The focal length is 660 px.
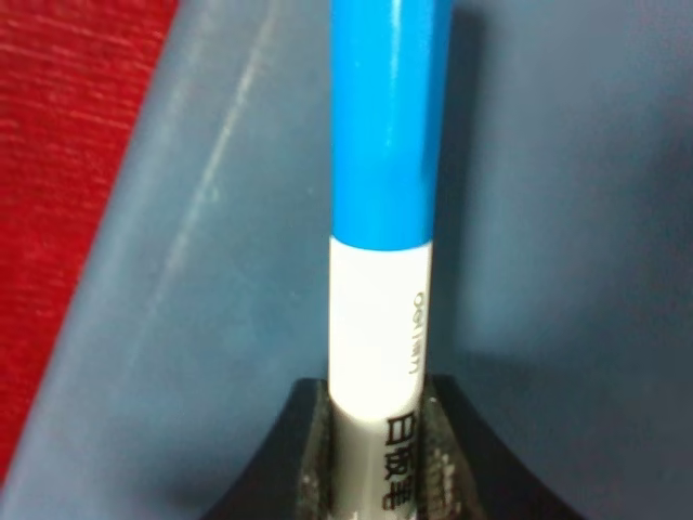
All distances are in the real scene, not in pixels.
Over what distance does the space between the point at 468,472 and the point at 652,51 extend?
8.7cm

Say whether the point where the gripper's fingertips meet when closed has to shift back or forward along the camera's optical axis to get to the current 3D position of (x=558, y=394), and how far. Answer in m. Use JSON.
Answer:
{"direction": "forward", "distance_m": 0.024}

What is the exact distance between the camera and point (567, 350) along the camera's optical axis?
14.1 cm

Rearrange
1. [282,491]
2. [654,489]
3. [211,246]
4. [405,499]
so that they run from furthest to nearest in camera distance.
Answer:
[654,489], [211,246], [405,499], [282,491]

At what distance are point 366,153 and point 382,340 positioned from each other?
1.10 inches

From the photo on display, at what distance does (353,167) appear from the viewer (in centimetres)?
9.0

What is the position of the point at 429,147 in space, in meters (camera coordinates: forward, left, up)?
(0.090, -0.011, 0.015)

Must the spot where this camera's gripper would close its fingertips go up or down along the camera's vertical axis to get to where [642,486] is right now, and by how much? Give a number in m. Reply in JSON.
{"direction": "down", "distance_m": 0.023}

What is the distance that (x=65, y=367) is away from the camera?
0.439 feet

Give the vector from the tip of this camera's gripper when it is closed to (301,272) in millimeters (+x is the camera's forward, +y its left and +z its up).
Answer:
(10, 12, 28)

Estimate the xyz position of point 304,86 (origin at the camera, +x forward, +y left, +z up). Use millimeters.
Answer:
(119, 8, 31)

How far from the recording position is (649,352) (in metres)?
0.14

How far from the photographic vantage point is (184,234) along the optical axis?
0.12 meters

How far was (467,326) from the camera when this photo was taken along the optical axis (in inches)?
5.40

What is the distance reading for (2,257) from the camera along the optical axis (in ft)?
0.45

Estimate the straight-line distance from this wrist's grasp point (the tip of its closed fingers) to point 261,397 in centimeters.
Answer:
2.7

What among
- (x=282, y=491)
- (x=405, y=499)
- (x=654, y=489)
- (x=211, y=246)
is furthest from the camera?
(x=654, y=489)

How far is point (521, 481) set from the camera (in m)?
0.08

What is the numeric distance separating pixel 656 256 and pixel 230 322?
88mm

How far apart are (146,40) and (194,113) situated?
0.02 metres

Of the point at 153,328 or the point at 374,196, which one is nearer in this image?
the point at 374,196

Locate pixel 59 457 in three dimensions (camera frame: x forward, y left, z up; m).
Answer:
(0.138, 0.060, -0.041)

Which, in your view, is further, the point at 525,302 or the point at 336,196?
the point at 525,302

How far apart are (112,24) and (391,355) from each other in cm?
8.4

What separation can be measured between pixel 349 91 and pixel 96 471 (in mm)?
100

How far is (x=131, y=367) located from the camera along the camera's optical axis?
0.436 feet

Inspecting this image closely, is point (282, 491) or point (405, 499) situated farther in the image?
point (405, 499)
